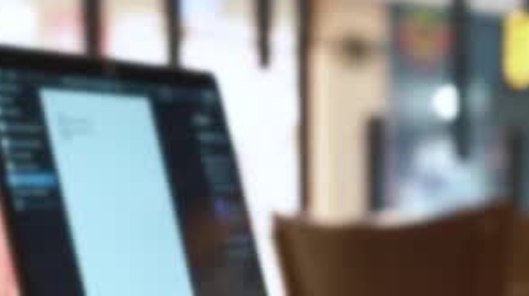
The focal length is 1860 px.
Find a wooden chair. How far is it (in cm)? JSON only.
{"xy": [391, 268], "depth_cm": 258.7}
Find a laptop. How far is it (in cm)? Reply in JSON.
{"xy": [157, 282], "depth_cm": 132.3}
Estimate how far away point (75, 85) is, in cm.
132.5
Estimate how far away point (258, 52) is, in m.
2.861
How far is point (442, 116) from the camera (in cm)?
354.1
